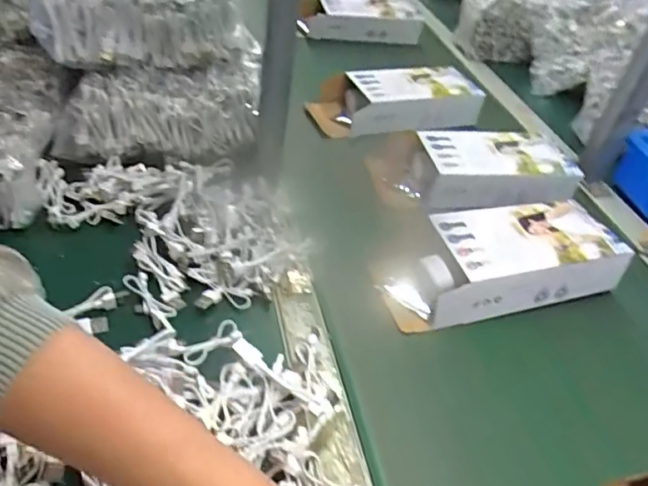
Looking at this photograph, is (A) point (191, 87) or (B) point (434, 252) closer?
(B) point (434, 252)

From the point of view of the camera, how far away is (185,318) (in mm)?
472

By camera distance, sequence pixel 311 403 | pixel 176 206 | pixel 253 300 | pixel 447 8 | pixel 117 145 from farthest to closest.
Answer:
pixel 447 8 > pixel 117 145 > pixel 176 206 > pixel 253 300 > pixel 311 403

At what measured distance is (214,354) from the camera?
427mm

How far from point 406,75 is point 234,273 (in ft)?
1.501

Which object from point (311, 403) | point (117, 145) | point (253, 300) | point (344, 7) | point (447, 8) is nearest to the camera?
point (311, 403)

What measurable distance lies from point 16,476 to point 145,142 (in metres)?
0.380

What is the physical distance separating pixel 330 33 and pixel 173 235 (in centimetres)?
63.9

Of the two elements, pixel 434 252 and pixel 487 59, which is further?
pixel 487 59

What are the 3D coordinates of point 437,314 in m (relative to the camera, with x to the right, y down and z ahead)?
(0.108, 0.068, 0.504)

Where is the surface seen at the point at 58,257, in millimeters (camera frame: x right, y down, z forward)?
(-256, 14, 506)

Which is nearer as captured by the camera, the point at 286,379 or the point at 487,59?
the point at 286,379

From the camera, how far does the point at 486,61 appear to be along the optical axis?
3.300 feet

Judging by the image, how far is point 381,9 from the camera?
3.379ft

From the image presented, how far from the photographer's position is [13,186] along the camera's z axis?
49.1 centimetres

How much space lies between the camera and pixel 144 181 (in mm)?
565

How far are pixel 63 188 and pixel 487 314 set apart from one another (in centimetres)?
46.1

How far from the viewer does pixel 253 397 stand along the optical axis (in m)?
0.398

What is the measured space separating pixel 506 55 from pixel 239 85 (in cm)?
60.4

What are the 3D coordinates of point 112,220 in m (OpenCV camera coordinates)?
(-0.221, -0.024, 0.549)

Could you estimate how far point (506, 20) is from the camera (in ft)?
3.144

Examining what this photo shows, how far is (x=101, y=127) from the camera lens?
58.2cm

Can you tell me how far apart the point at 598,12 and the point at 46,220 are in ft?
3.331
